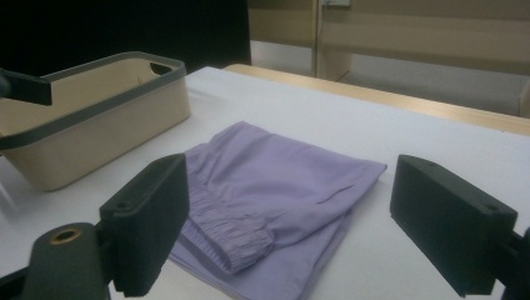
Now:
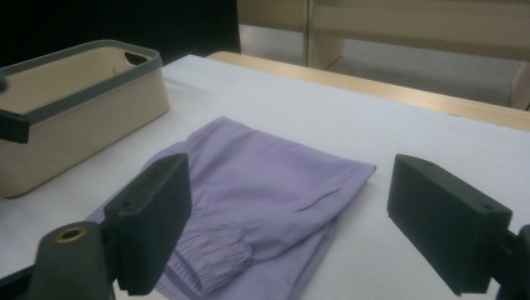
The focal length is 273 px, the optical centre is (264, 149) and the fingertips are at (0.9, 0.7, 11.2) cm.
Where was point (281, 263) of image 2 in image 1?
[302, 247]
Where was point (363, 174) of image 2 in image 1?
[374, 172]
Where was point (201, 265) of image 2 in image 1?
[230, 246]
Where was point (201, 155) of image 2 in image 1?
[224, 155]
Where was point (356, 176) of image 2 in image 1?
[368, 174]
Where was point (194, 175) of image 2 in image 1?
[217, 172]
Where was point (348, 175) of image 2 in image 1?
[360, 173]
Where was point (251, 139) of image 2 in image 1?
[269, 141]
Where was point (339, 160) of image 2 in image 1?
[352, 160]
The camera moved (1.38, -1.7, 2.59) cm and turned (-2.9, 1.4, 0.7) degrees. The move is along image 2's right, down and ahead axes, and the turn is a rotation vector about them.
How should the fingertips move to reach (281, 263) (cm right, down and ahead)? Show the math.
In image 1: (302, 247)
Lens distortion: small
Corrected for the turn = (302, 247) rotated by (2.9, -1.4, -0.7) degrees = (296, 231)
Parallax in y = 231 - 263 = -32 px
Pixels from centre = 231 - 149 = 82 px
Depth = (focal length × move down - pixels from centre × move ahead) / parallax = (273 × (-1.7) - 82 × 2.59) / (-32) = (-464.1 - 212.38) / (-32) = -676.48 / (-32) = 21.1 cm
Right of the camera = (x - centre x) × depth / focal length = (281 - 264) × 21.1 / 273 = 1.3 cm
Down from the camera = (y - centre y) × depth / focal length = (263 - 149) × 21.1 / 273 = 8.8 cm
Offset = (right, down, depth) - fingertips = (1.3, 8.8, 21.1) - (0.9, 0.7, 11.2) = (0.4, 8.1, 9.9) cm
Between the fingers? no
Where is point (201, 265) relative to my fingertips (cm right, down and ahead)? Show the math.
In image 1: (230, 246)
Lens distortion: small
Corrected for the turn = (230, 246) rotated by (2.9, -1.4, -0.7) degrees = (225, 231)
Parallax in y = 231 - 265 = -34 px
Pixels from centre = 231 - 149 = 82 px
Depth = (focal length × move down - pixels from centre × move ahead) / parallax = (273 × (-1.7) - 82 × 2.59) / (-34) = (-464.1 - 212.38) / (-34) = -676.48 / (-34) = 19.9 cm
Right of the camera = (x - centre x) × depth / focal length = (201 - 264) × 19.9 / 273 = -4.6 cm
Down from the camera = (y - centre y) × depth / focal length = (265 - 149) × 19.9 / 273 = 8.5 cm
Offset = (right, down, depth) - fingertips = (-4.6, 8.5, 19.9) - (0.9, 0.7, 11.2) = (-5.5, 7.8, 8.7) cm
Between the fingers? no
